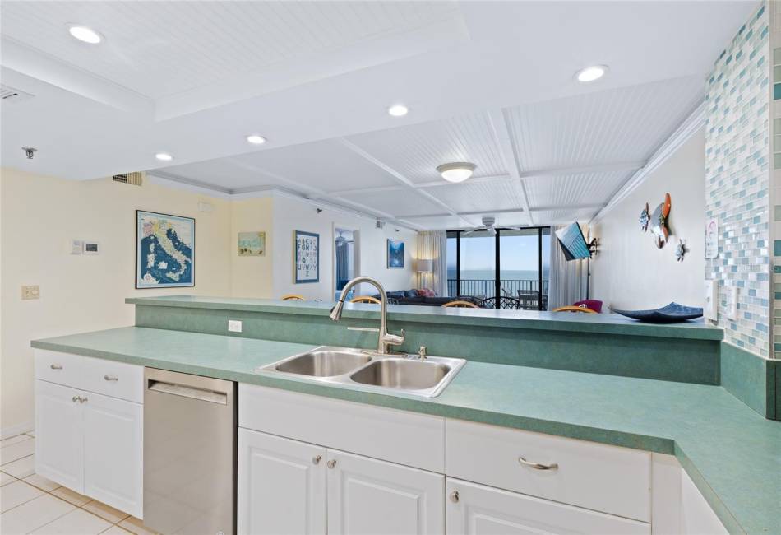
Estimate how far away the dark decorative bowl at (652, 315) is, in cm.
151.8
